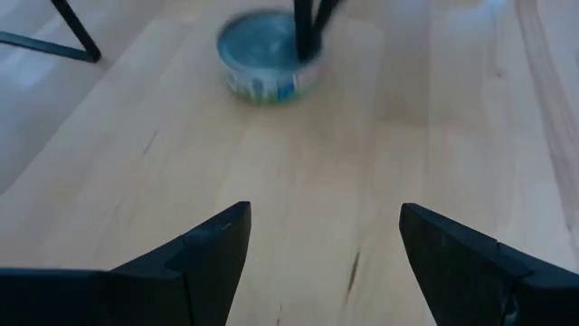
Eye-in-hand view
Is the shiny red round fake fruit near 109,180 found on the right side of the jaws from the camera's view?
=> I don't see the shiny red round fake fruit anywhere in the frame.
